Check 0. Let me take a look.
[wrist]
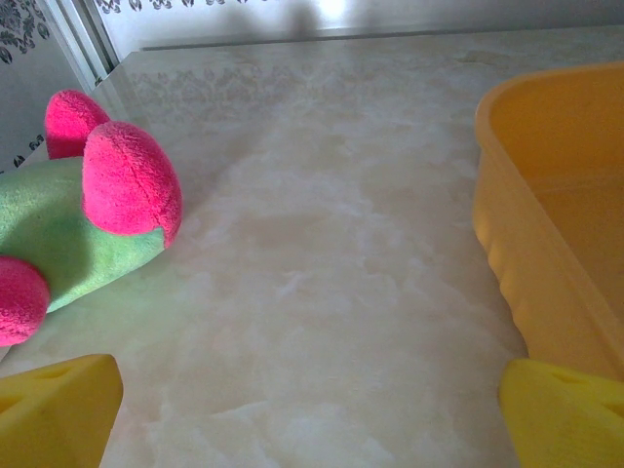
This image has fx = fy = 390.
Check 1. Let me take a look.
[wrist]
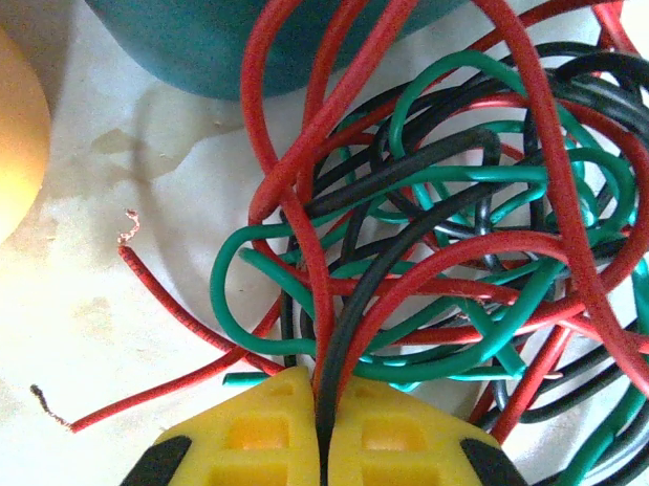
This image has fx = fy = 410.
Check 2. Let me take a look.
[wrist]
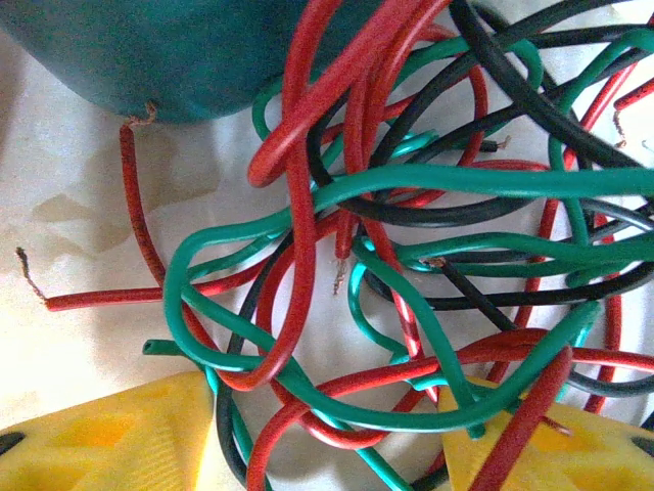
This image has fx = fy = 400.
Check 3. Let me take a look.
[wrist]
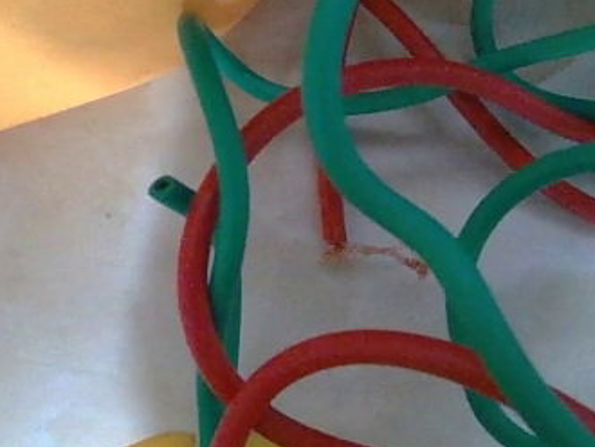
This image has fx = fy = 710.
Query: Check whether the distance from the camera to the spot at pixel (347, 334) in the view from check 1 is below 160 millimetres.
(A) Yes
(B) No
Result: (A)
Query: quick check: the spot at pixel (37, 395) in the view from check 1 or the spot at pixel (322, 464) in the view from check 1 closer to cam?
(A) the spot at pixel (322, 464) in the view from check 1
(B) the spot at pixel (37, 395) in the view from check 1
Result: (A)
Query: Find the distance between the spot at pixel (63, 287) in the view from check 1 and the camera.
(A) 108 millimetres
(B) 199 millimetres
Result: (A)
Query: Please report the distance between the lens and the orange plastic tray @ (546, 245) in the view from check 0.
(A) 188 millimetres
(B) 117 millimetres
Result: (B)
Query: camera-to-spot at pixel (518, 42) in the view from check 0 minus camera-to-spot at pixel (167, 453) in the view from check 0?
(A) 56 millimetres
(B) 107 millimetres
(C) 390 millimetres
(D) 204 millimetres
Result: (D)
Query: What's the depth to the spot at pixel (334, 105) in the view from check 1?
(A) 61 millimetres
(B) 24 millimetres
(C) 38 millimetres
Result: (A)
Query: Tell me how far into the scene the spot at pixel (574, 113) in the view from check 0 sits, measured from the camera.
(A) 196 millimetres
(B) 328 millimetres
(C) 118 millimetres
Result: (A)
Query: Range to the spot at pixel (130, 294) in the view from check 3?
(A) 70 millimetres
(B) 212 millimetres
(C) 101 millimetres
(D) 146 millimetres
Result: (C)
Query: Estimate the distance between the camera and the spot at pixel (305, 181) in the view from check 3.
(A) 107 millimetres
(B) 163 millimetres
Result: (A)
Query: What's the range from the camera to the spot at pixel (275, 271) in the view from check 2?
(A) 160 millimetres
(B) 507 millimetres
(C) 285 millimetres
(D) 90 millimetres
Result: (D)
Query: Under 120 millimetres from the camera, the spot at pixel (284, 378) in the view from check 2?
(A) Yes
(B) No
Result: (A)
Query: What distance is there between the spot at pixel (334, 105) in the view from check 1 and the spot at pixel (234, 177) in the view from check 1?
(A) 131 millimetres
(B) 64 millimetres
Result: (B)
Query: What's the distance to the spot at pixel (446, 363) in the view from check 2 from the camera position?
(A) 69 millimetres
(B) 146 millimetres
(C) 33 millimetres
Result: (A)
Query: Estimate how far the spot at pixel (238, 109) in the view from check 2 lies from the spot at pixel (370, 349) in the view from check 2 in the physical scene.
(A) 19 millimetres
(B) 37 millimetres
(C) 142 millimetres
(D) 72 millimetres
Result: (D)
